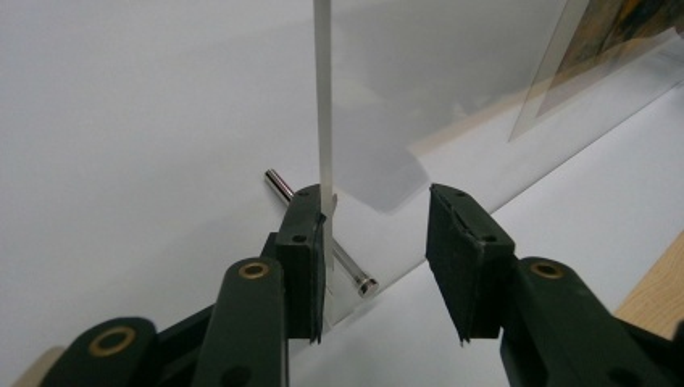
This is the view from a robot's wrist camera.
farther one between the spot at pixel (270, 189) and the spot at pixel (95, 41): The spot at pixel (95, 41)
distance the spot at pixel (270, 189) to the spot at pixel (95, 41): 13.4 centimetres
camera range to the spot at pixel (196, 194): 14.7 centimetres
